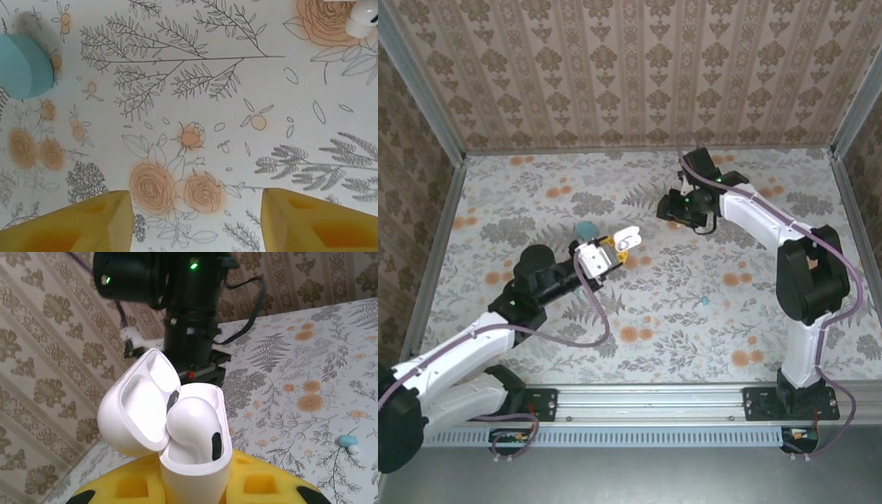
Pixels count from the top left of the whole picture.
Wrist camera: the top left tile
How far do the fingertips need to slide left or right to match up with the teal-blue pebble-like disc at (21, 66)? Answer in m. left 0.133 meters
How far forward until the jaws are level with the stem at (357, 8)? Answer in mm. 85 millimeters
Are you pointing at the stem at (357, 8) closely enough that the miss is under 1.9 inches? no
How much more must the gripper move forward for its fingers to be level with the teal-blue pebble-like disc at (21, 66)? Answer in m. 0.168 meters
